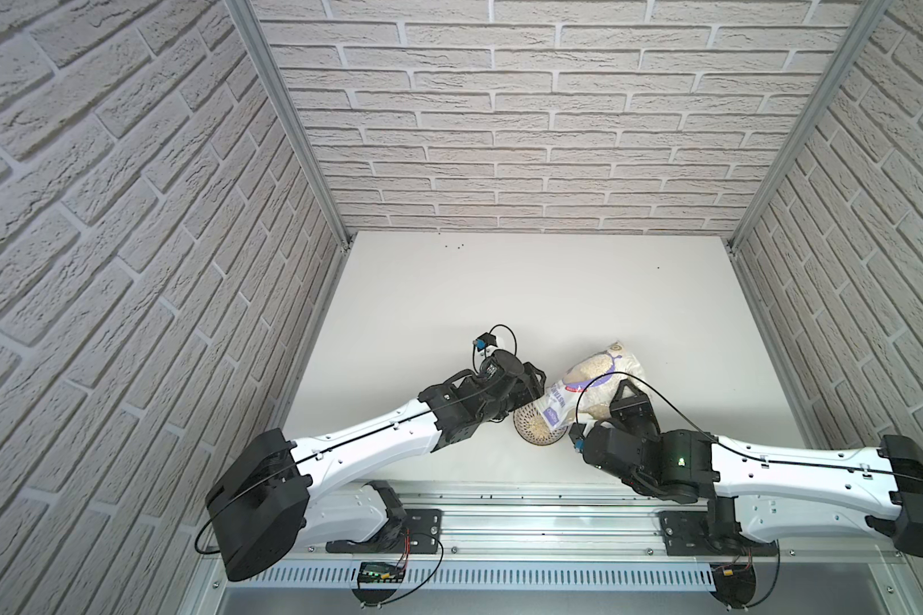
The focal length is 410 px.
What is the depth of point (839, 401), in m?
0.867
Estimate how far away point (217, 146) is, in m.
0.739
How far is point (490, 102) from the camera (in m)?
0.935
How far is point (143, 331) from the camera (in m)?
0.594
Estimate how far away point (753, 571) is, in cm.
72.2
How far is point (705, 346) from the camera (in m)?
1.027
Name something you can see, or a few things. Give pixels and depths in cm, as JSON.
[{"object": "right controller board round", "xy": [735, 583], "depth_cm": 70.3}, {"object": "left controller board green", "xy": [369, 572], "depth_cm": 73.3}, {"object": "perforated cable duct", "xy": [340, 575], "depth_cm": 71.2}]
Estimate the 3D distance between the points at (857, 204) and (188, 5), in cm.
126.2
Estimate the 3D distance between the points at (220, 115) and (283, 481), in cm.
65.9
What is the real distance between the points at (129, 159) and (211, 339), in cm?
31.9
